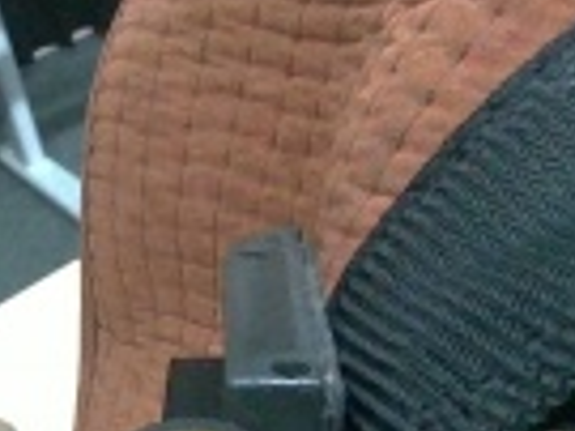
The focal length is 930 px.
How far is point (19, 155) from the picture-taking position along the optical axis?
1811 mm

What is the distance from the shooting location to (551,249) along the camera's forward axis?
83 millimetres

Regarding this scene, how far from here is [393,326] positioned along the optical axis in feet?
0.282

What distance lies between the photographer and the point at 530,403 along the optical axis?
0.250 ft

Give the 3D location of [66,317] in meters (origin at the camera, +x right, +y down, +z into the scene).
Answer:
(-0.116, 0.054, 0.475)

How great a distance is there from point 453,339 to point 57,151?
186.9cm

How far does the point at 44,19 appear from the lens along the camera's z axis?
2.259 meters

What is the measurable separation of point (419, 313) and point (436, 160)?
1.6 cm

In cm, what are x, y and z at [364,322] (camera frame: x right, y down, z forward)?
(0.7, 1.0, 8.8)

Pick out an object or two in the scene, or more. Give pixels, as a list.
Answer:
- brim [355, 2]

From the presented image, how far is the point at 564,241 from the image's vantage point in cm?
8.3

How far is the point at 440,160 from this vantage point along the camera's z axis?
0.092 meters

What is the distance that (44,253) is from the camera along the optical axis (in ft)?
5.258
